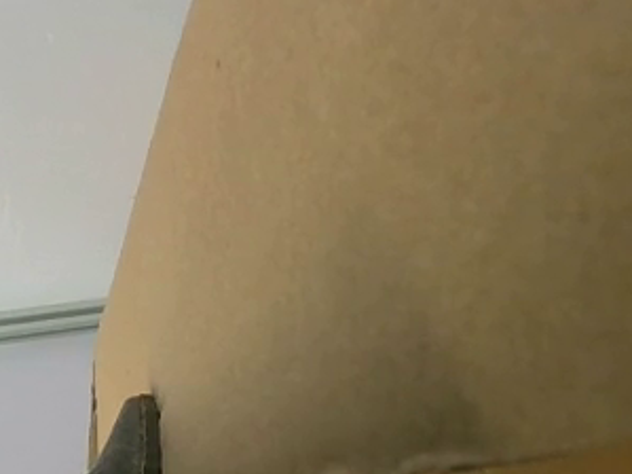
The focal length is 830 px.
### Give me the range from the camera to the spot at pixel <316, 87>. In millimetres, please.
103 millimetres.

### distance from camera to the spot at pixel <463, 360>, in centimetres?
7 centimetres.

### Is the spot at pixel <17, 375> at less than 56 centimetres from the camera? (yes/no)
No.

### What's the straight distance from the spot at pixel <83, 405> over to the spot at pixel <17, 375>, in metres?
0.09 metres.

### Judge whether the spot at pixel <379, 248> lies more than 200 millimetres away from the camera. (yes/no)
No.

